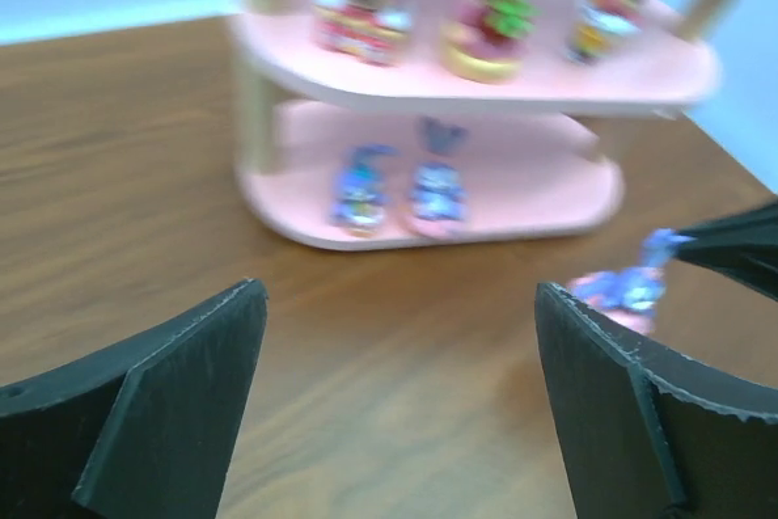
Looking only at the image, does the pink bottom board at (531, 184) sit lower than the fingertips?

No.

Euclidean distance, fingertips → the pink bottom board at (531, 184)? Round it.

The gap between the jaw tips and the pink bottom board at (531, 184) is about 40 cm.

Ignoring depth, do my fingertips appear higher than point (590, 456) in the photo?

Yes.

